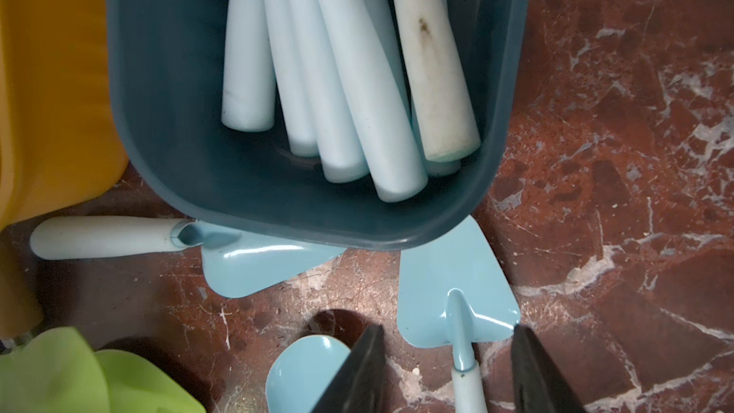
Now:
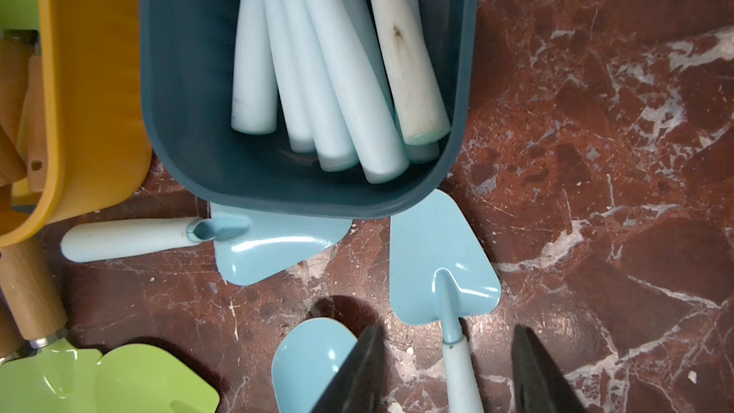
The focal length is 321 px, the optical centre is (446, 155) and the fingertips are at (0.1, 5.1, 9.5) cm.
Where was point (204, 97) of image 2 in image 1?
[188, 88]
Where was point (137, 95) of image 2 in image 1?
[104, 77]
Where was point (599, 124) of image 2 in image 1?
[643, 140]
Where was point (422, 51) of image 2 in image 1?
[451, 51]
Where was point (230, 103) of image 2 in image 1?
[221, 94]
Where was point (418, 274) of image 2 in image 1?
[429, 293]
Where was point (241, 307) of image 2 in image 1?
[233, 315]
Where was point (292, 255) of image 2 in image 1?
[289, 267]
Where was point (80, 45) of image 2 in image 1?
[34, 16]
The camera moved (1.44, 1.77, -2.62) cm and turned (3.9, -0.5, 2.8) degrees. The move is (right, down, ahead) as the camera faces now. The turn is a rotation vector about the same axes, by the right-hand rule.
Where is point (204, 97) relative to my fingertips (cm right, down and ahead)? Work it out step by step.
In image 1: (188, 88)
Lens distortion: small
With the camera's turn undone = (188, 88) rotated by (-3.9, 0.5, -2.8) degrees = (193, 123)
Shift in y = 123 - 97 = 26 px
Pixels from centre = 123 - 155 = -32 px
Depth = (focal length * move down - pixels from centre * move ahead) / shift = (321 * 1.77 - (-32) * (-2.62)) / 26 = (568.17 - 83.84) / 26 = 484.33 / 26 = 18.6 cm
Right of the camera ~ -14.1 cm
Down from the camera ~ -3.1 cm
Offset = (right, down, depth) - fingertips = (-14.1, -3.1, 18.6) - (0.1, 5.1, 9.5) = (-14.2, -8.2, 9.1) cm
Between the fingers? no
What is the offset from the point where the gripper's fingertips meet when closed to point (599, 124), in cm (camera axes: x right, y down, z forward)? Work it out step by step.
In image 1: (643, 140)
Lens distortion: small
With the camera's turn undone = (643, 140) rotated by (-3.9, 0.5, -2.8) degrees = (646, 152)
Shift in x = 646 - 599 = 47 px
Pixels from centre = 646 - 446 = 200 px
Depth = (focal length * move right - pixels from centre * move ahead) / shift = (321 * 1.44 - 200 * (-2.62)) / 47 = (462.24 - (-524)) / 47 = 986.24 / 47 = 21.0 cm
Right of the camera = (x - centre x) * depth / focal length = (599 - 446) * 21.0 / 321 = 10.0 cm
Down from the camera = (y - centre y) * depth / focal length = (124 - 155) * 21.0 / 321 = -2.0 cm
Offset = (right, down, depth) - fingertips = (10.0, -2.0, 21.0) - (0.1, 5.1, 9.5) = (9.9, -7.1, 11.5) cm
Between the fingers? no
